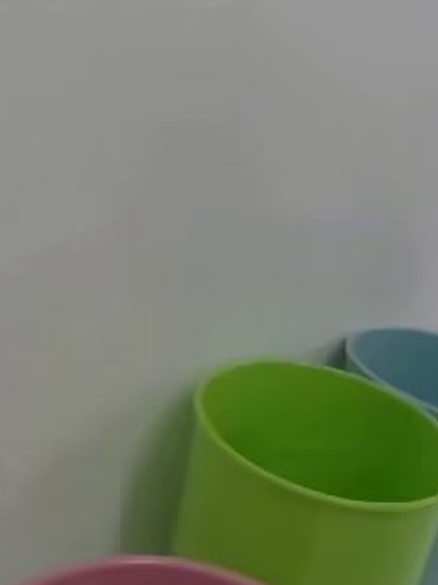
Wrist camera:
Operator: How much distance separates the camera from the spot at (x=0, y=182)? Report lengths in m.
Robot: Approximately 0.339m.
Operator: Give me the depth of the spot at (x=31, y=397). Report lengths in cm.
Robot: Close to 40.2cm.
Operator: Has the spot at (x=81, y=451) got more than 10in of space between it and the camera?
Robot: yes
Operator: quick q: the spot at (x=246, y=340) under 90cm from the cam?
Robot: yes
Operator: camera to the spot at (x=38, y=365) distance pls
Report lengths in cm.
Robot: 39.6cm.
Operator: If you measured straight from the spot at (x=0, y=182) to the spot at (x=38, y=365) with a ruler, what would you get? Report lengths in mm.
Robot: Close to 110mm.
